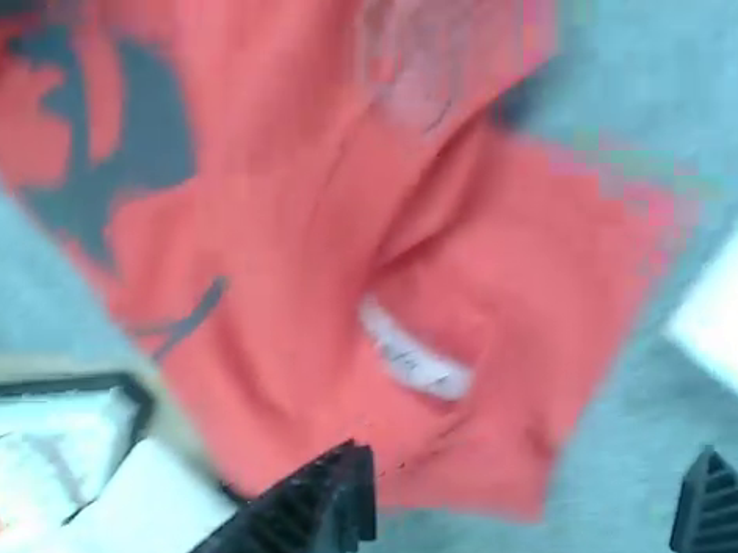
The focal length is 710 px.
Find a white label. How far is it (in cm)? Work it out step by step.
Location: (414, 364)
Opposite edges: (363, 323), (463, 396)
Apparent size = √((463 - 363)² + (396 - 323)²) = 124 px
Physical size ≈ 3.8 cm
Depth = focal length × physical size / apparent size = 710 × 3.8 / 124 = 21.8 cm
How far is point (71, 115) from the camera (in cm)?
18.5
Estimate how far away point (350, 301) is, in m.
0.21
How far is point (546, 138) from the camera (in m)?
0.18
